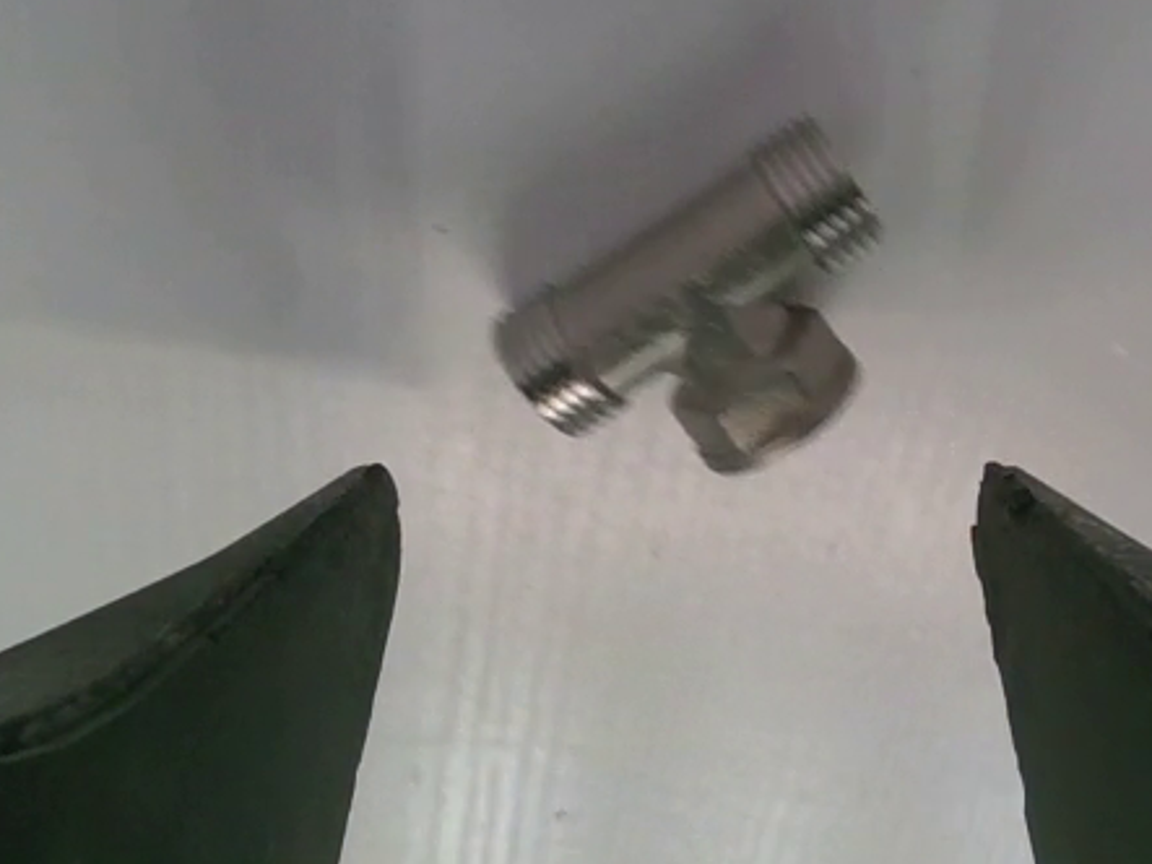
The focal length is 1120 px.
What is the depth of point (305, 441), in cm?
16.6
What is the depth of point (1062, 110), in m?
0.156
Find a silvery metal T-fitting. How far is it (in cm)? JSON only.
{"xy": [672, 308], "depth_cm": 15.3}
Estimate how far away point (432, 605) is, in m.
0.182
